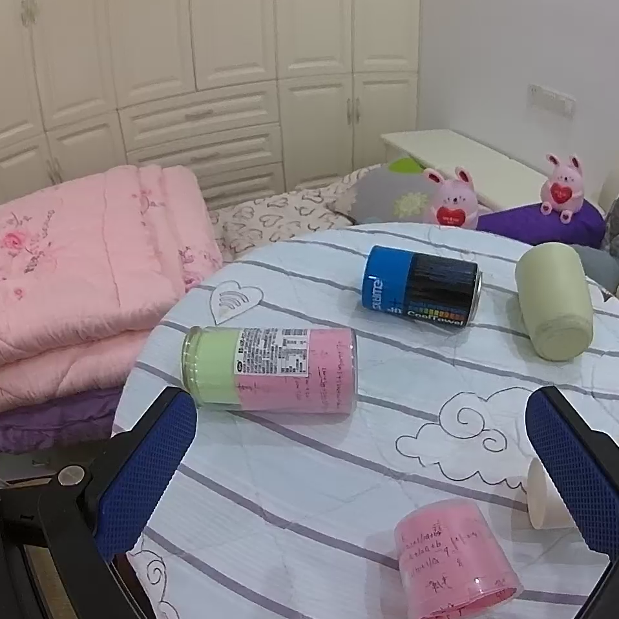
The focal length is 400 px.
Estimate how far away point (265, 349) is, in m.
0.280
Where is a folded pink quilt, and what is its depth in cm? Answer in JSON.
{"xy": [44, 283], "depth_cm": 68.4}
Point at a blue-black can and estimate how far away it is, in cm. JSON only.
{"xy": [422, 287], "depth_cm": 36.6}
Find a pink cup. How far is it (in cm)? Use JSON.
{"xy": [451, 561], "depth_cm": 15.7}
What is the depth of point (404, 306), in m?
0.378
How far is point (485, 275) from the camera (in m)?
0.457
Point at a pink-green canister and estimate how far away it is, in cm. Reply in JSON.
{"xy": [271, 371], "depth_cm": 27.3}
